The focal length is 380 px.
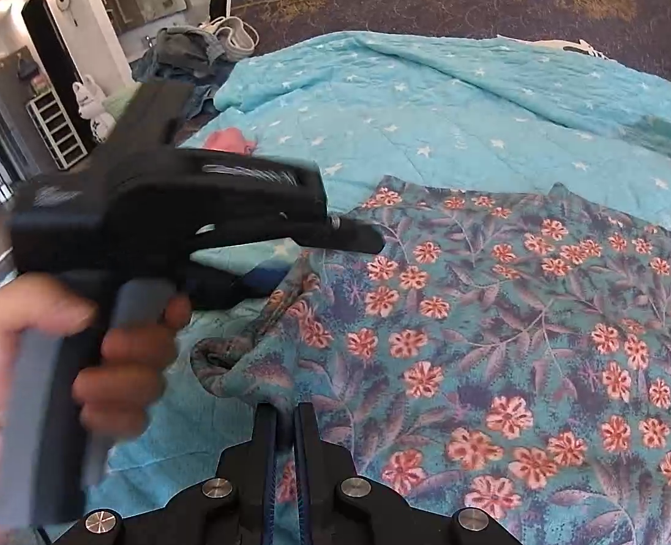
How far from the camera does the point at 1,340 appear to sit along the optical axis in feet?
0.29

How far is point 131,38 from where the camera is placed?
253.2 cm

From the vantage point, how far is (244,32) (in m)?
1.03

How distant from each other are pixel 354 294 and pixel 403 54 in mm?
798

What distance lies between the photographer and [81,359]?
0.334ft

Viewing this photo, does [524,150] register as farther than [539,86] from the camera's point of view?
No

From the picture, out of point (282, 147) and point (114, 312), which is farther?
point (282, 147)

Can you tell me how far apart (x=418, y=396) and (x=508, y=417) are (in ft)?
0.14

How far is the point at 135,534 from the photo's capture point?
57 mm

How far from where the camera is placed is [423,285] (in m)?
0.21

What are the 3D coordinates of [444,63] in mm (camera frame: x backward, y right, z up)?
(-710, 246, 457)

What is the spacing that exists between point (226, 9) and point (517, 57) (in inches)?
41.07

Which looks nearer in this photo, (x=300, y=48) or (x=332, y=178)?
(x=332, y=178)

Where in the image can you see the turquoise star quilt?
[438,101]

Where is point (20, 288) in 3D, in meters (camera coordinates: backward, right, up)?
(-0.094, -0.104, -0.002)

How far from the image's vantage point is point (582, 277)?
7.71 inches

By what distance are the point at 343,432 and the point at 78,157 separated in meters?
3.81

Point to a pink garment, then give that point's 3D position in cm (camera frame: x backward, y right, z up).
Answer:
(229, 140), at (-64.1, -18.5, 24.5)

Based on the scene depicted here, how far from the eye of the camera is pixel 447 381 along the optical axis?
0.16m
